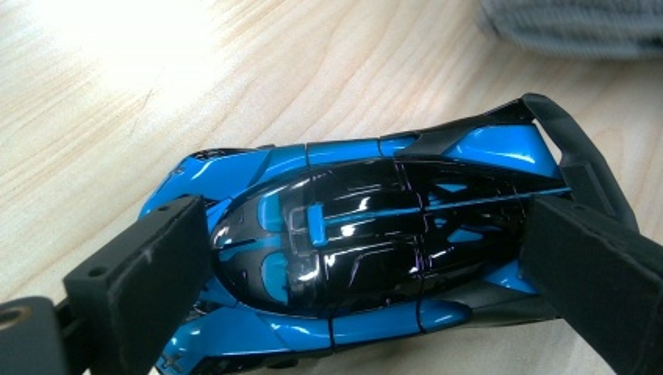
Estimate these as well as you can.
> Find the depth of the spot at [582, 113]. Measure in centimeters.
15 centimeters
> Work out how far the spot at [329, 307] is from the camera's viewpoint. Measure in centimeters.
9 centimeters
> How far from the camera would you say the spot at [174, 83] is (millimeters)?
152 millimeters
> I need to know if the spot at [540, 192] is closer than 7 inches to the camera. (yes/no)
yes
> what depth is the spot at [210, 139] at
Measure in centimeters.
14 centimeters
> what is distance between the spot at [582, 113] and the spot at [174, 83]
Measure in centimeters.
18 centimeters
